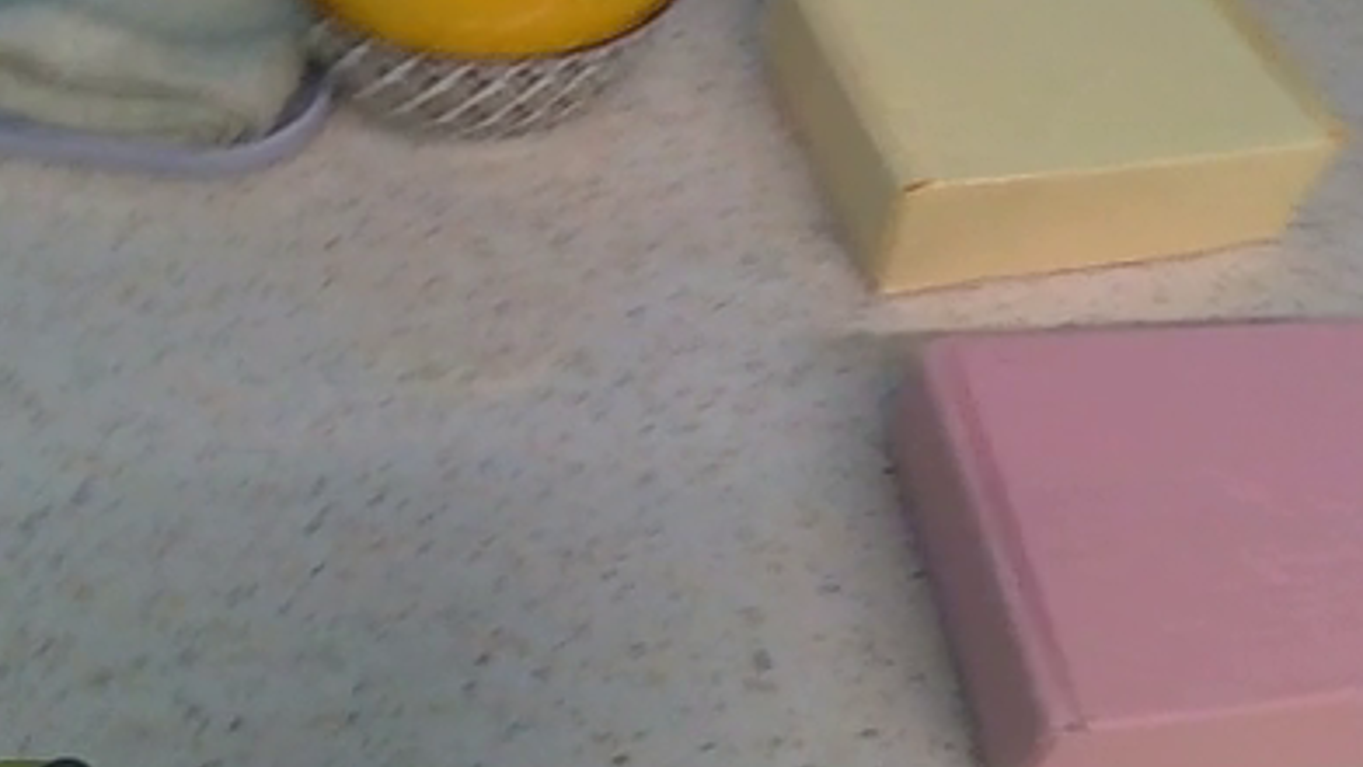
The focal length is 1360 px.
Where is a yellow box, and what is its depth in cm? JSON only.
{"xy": [1016, 109], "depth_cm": 39.0}
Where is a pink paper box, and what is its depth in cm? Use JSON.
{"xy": [1242, 552], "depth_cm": 30.9}
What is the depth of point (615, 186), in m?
0.40
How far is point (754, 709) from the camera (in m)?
0.31
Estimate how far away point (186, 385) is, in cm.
33.6
